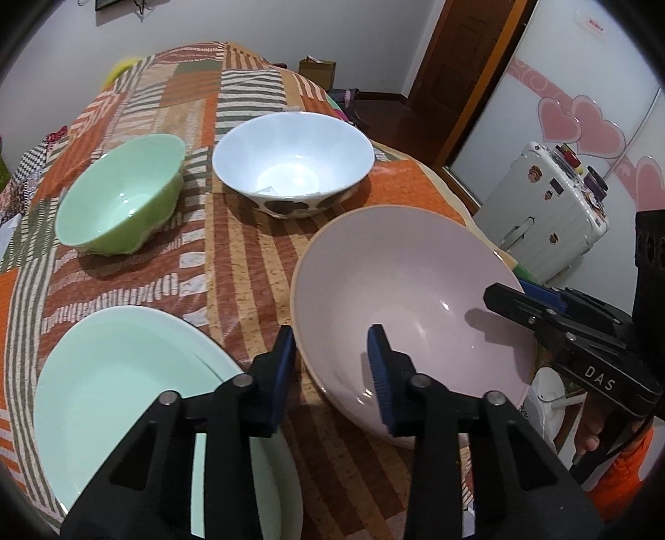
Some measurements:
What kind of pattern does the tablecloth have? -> It has a patchwork-style pattern with many stripes in orange, brown, green and cream.
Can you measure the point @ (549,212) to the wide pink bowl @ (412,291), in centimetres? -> Around 68.9 cm
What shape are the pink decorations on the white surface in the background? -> Heart-shaped
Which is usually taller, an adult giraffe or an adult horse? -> An adult giraffe is usually much taller than an adult horse.
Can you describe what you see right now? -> Black gripper jaws are around a pale pink bowl on a table with a patterned cloth, with other bowls and pale green plates nearby and a second gripper at the right.
